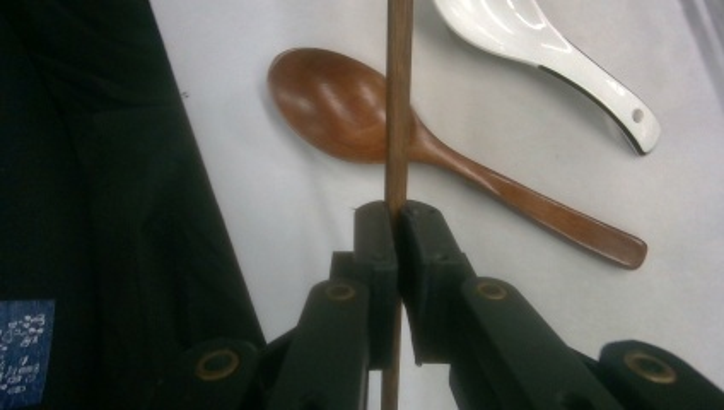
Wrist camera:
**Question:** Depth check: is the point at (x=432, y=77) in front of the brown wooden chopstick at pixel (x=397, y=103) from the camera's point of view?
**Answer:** no

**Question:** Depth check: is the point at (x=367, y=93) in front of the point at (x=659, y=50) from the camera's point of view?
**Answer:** yes

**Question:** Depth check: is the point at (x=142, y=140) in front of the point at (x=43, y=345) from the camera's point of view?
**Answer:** no

